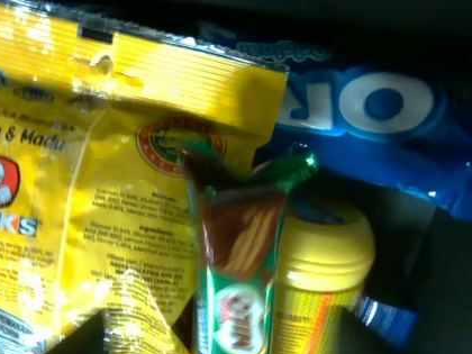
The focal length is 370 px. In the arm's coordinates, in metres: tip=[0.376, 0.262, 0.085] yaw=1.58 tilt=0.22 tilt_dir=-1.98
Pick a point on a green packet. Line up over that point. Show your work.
Green packet: pixel (236, 202)
Where the gripper would land: (224, 309)
Gap right in the picture ≈ 0.003 m
Gap up in the picture ≈ 0.032 m
Picture right, in the arm's axes = (cos(yaw), sin(yaw)) = (cos(1.58), sin(1.58)) = (-0.009, 1.000)
Picture up, in the arm's axes = (-sin(yaw), cos(yaw)) = (-1.000, -0.009)
Move = gap right × picture right + gap up × picture up = 0.003 × (-0.009, 1.000) + 0.032 × (-1.000, -0.009) = (-0.032, 0.003) m
New position = tip + move = (0.376, 0.262) + (-0.032, 0.003) = (0.344, 0.265) m
Distance to move = √((-0.032)² + 0.003²) = 0.032 m
Lined up to begin with (within 0.02 m)? 0.032 ≥ 0.02, so no
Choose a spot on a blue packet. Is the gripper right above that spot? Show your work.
Blue packet: pixel (391, 133)
Where the gripper would land: (224, 309)
Gap right in the picture ≈ 0.047 m
Gap up in the picture ≈ 0.047 m
Picture right, in the arm's axes = (cos(yaw), sin(yaw)) = (cos(1.58), sin(1.58)) = (-0.009, 1.000)
Picture up, in the arm's axes = (-sin(yaw), cos(yaw)) = (-1.000, -0.009)
Move = gap right × picture right + gap up × picture up = 0.047 × (-0.009, 1.000) + 0.047 × (-1.000, -0.009) = (-0.047, 0.047) m
New position = tip + move = (0.376, 0.262) + (-0.047, 0.047) = (0.329, 0.309) m
Distance to move = √((-0.047)² + 0.047²) = 0.066 m
Lined up (within 0.02 m)? 0.066 ≥ 0.02, so no
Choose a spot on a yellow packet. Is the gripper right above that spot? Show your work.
Yellow packet: pixel (93, 90)
Where the gripper would land: (224, 309)
Gap right in the picture ≈ -0.052 m
Gap up in the picture ≈ 0.058 m
Picture right, in the arm's axes = (cos(yaw), sin(yaw)) = (cos(1.58), sin(1.58)) = (-0.009, 1.000)
Picture up, in the arm's axes = (-sin(yaw), cos(yaw)) = (-1.000, -0.009)
Move = gap right × picture right + gap up × picture up = -0.052 × (-0.009, 1.000) + 0.058 × (-1.000, -0.009) = (-0.058, -0.053) m
New position = tip + move = (0.376, 0.262) + (-0.058, -0.053) = (0.318, 0.209) m
Distance to move = √((-0.058)² + (-0.053)²) = 0.079 m
Lined up (within 0.02 m)? 0.079 ≥ 0.02, so no
